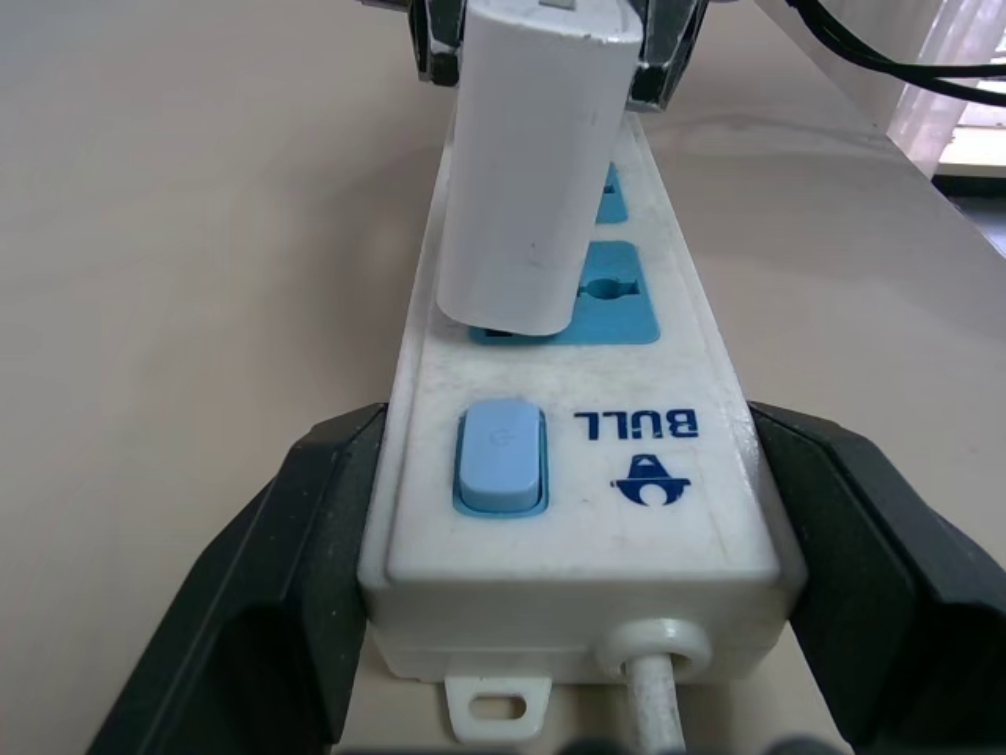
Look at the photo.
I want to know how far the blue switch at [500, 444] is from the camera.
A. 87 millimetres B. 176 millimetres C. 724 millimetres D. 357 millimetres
A.
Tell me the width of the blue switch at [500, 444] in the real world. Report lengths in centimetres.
1.2 centimetres
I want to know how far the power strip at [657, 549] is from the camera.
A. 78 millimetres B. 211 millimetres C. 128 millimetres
A.
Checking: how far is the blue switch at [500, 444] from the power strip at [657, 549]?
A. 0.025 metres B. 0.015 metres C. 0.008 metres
A.
